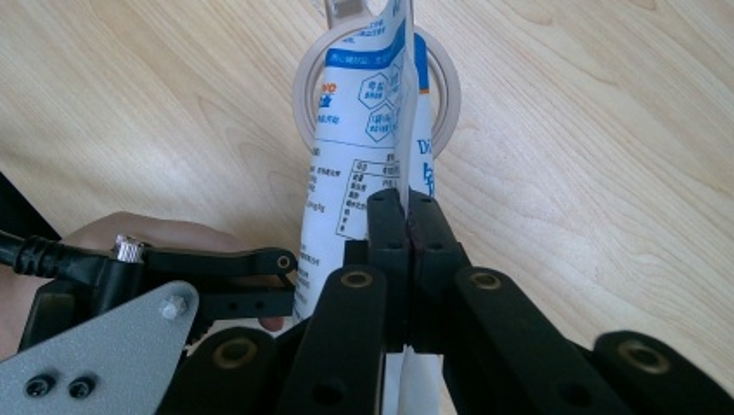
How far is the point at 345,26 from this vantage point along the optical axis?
0.175 meters

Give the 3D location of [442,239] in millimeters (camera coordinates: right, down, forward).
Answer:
(17, 7, 85)

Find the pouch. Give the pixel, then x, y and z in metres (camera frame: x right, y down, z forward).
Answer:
(354, 130), at (-0.005, -0.029, 0.141)

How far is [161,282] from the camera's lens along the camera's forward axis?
0.137 m

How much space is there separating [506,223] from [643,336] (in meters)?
0.212

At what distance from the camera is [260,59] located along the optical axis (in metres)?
0.272

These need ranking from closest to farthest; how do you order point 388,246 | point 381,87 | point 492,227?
point 388,246, point 381,87, point 492,227

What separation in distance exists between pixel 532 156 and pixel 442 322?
22.1cm

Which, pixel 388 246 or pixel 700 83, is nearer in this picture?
pixel 388 246

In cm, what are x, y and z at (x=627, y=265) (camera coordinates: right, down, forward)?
(18.4, 4.1, 26.4)

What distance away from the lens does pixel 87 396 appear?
87 millimetres

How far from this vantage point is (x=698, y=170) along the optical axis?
0.267 meters

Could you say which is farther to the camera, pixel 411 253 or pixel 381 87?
pixel 381 87

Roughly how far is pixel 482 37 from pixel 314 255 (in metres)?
0.215

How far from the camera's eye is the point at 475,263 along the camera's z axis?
0.866 ft

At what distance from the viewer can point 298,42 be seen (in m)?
0.273

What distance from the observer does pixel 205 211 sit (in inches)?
10.48

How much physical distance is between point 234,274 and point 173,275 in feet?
0.070
